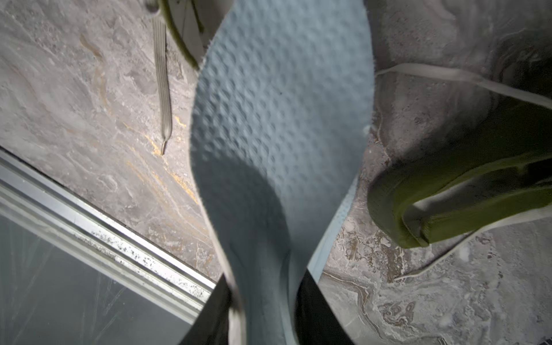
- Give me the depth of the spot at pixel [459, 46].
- 0.180 meters
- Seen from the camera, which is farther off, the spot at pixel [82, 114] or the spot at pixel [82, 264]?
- the spot at pixel [82, 264]
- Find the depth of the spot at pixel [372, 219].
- 0.217 meters
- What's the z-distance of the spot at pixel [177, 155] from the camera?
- 0.228 meters
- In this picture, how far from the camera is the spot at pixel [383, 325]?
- 0.284 meters
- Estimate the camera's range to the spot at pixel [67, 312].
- 0.311 meters
